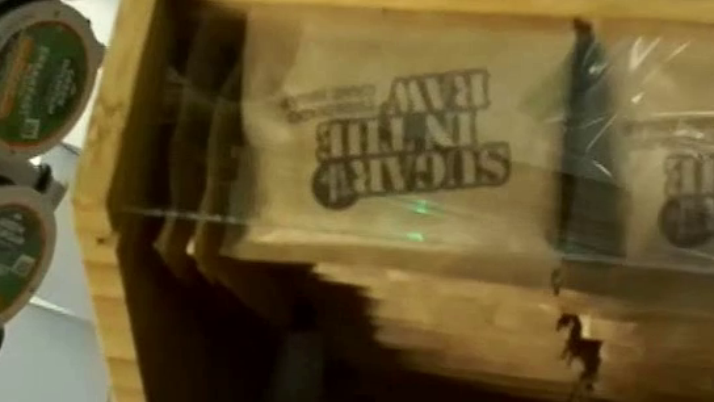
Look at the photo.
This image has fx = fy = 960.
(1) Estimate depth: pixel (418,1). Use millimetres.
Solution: 178 millimetres.
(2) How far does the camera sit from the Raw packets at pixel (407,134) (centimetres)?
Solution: 17.8 centimetres.
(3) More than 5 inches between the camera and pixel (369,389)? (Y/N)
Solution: Y.
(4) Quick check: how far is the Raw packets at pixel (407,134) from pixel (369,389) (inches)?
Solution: 4.4 inches.
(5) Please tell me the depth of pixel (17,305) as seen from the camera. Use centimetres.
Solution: 28.6 centimetres.
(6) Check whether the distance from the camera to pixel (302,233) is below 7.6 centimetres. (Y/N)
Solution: N.
